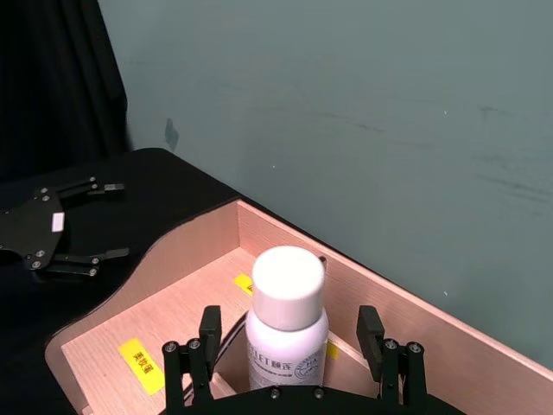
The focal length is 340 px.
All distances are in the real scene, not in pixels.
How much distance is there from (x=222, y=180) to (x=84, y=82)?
1.549ft

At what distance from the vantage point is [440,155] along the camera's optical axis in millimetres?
337

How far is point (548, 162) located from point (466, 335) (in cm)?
17.6

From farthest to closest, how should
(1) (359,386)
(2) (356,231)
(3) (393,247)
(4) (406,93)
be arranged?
1. (2) (356,231)
2. (3) (393,247)
3. (4) (406,93)
4. (1) (359,386)

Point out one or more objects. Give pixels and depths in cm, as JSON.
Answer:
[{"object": "bottle", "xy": [285, 332], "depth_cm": 16.2}]

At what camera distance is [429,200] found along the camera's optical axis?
36.3 centimetres

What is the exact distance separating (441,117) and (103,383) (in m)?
0.355

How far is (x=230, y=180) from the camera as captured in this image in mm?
652

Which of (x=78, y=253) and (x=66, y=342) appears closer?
(x=66, y=342)

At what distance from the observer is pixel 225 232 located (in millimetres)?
328

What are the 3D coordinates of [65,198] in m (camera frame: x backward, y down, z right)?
(-0.317, -0.009, -0.196)

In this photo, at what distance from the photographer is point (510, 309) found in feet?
1.120

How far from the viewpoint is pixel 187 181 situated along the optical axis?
0.665m

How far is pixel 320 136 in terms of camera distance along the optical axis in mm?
445

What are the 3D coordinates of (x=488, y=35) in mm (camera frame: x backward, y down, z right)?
(-272, -139, 173)

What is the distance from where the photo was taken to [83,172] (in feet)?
2.322

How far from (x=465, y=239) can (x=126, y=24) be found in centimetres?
77.4

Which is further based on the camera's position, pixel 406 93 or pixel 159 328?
pixel 406 93
